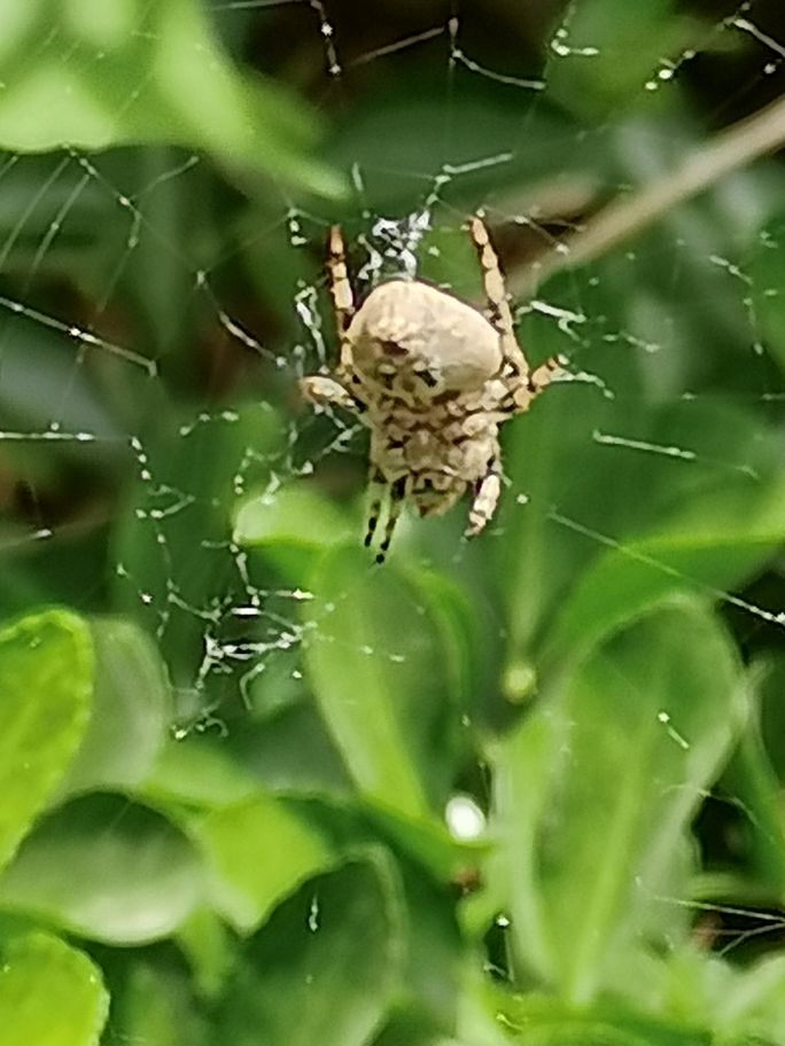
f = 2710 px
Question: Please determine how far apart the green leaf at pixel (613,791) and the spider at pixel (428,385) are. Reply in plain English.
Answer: roughly 2.7 cm

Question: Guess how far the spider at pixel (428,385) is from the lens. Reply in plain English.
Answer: Somewhere near 14.1 cm.

